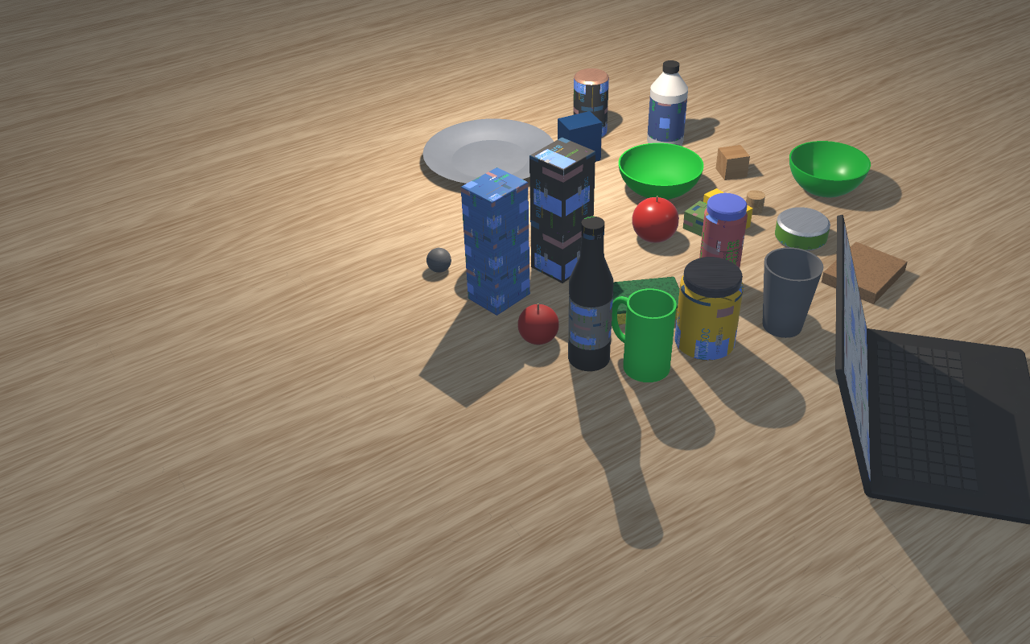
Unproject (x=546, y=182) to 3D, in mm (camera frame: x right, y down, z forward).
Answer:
(47, -207, 1482)

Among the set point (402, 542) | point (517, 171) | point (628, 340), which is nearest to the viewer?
point (402, 542)

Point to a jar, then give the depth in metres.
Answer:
(709, 308), 1.358 metres

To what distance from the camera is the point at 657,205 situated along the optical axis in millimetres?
1614

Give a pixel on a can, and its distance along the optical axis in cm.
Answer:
(802, 229), 161.4 cm

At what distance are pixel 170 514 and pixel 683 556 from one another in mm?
624

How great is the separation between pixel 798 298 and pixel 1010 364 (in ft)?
1.00

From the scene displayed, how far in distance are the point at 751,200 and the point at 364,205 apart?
671 mm

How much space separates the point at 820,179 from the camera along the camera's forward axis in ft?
5.55

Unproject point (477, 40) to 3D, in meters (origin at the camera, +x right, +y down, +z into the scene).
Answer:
(-0.087, -0.651, 2.309)

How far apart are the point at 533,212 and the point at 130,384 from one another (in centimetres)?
63.9

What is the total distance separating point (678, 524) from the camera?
1.20 meters

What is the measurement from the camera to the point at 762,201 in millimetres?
1699

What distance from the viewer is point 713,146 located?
1.90 meters

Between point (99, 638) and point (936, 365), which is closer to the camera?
point (99, 638)

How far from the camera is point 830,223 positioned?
163.2cm

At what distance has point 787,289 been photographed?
139.2 centimetres

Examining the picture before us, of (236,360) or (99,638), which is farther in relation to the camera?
(236,360)

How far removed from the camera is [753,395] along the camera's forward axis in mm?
1365
